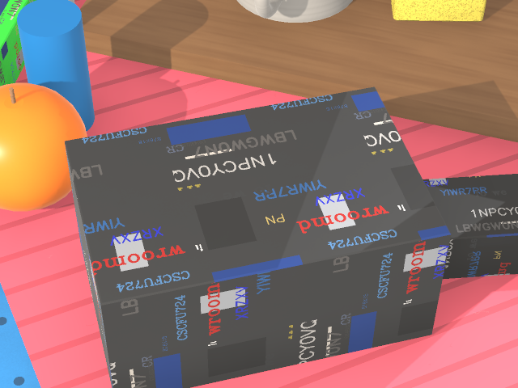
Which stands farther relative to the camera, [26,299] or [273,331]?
[26,299]

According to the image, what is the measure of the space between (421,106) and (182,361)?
0.256 m

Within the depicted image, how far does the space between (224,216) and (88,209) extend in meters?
0.069

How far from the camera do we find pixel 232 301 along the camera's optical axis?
56.3 centimetres

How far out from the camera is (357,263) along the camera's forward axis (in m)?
0.568

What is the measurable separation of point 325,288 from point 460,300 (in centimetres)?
11.0

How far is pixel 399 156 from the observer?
60.9 cm

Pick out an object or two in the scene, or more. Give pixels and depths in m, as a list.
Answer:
- cylinder [57,52]: 0.687 m

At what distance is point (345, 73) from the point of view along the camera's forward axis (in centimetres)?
75.8

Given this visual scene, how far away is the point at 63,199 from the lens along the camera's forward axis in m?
0.701

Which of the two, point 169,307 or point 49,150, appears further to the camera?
point 49,150

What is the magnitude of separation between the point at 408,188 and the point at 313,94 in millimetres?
188

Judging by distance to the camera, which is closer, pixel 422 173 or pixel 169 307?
pixel 169 307

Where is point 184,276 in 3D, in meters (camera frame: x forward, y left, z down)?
(0.550, 0.036, 0.040)

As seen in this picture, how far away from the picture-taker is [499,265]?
655mm

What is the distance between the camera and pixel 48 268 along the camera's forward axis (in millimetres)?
663

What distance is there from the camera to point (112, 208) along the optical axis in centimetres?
58.1

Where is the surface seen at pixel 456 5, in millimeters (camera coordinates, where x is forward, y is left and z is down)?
(786, -135, -130)
